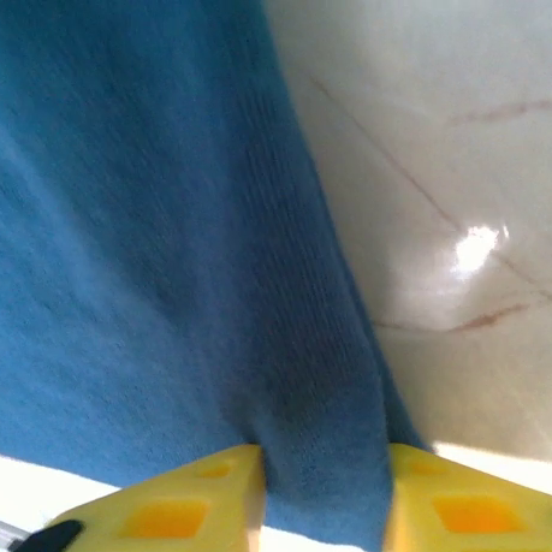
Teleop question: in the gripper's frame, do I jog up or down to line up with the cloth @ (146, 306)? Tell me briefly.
Go up.
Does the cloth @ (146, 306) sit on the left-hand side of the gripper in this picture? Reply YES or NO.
YES
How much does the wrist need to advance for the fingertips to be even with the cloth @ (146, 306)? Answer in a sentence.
Only counting the approach direction, the cloth @ (146, 306) is forward of the fingertip plane by 0.009 m.
